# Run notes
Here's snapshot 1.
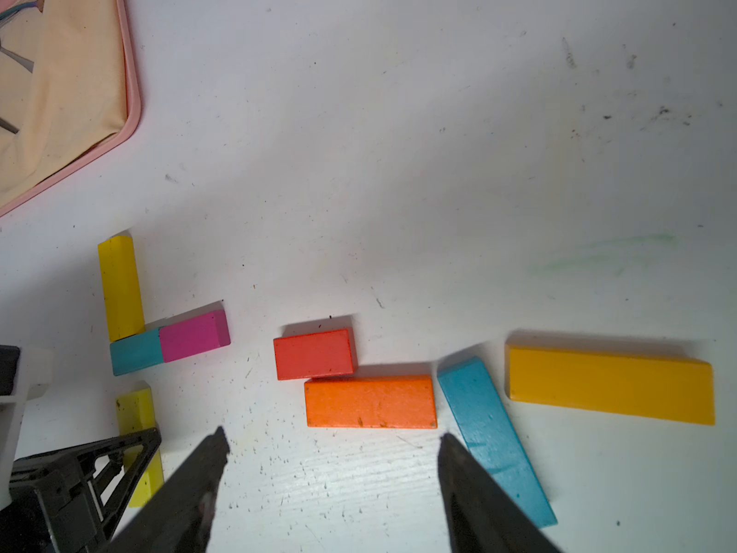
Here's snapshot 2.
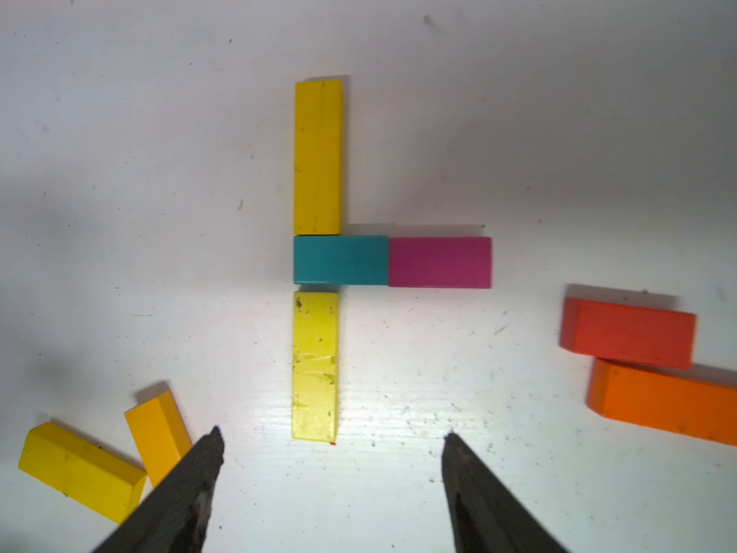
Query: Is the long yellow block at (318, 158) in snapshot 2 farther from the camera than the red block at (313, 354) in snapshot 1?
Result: no
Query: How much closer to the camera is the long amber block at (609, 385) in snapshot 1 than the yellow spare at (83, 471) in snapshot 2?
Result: 2.0 inches
